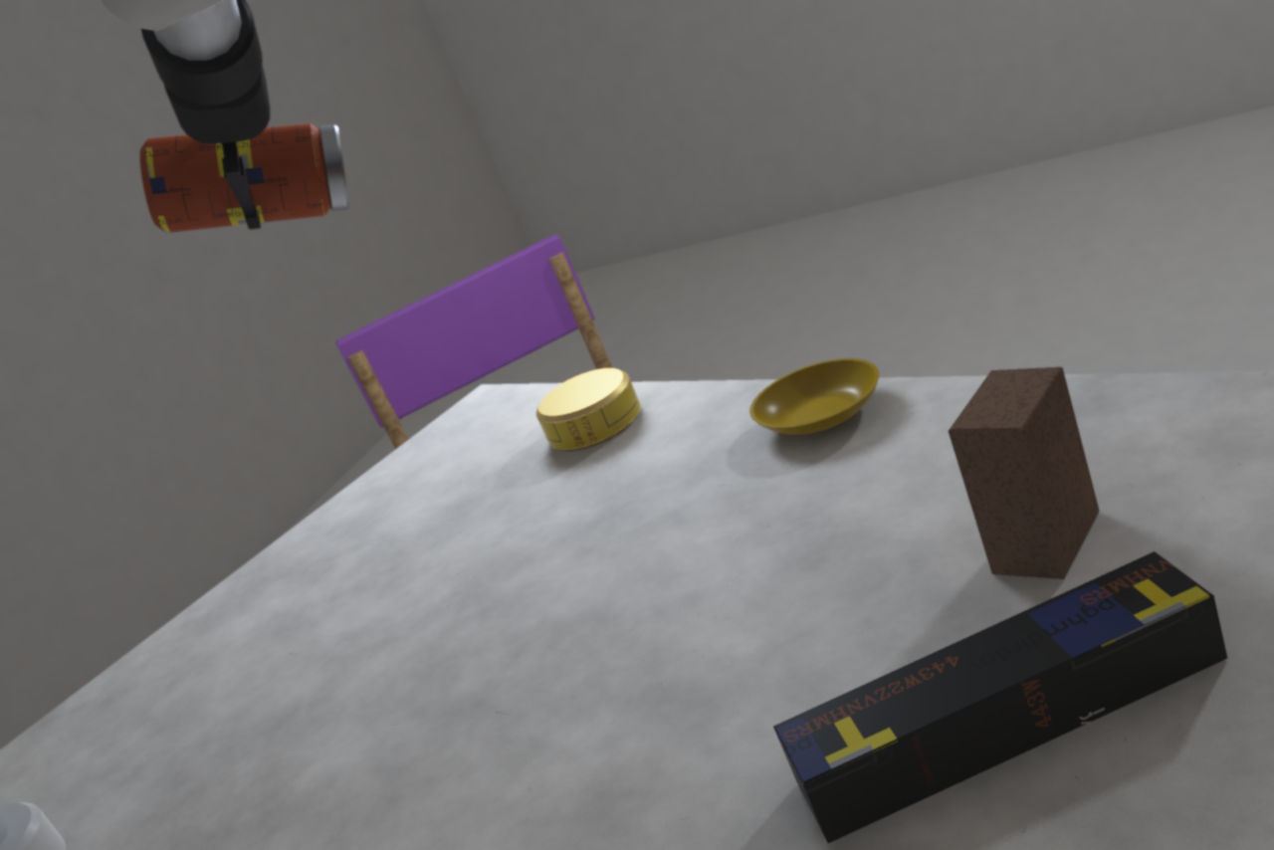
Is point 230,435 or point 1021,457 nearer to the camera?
point 1021,457

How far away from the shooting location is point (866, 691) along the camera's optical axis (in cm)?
53.2

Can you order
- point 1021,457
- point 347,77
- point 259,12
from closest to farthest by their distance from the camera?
point 1021,457 → point 259,12 → point 347,77

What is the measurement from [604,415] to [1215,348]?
81.25 inches

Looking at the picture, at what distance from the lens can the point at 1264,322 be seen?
8.504 ft

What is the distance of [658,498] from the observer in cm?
85.4

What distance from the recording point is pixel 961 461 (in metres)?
0.601

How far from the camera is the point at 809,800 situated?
1.643 feet

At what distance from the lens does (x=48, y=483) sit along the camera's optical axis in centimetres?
303.2

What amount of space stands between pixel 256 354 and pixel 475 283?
1896mm

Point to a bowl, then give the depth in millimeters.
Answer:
[815,396], 893 millimeters

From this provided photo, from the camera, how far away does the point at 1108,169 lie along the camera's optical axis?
3754 mm

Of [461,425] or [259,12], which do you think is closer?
[461,425]

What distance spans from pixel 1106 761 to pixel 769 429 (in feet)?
1.282

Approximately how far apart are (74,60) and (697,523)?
312.0 centimetres

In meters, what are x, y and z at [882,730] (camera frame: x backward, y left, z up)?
(-0.507, -0.105, -0.131)

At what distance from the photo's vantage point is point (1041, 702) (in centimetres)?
50.6

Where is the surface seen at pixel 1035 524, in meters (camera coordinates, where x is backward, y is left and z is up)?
(-0.597, -0.201, -0.050)
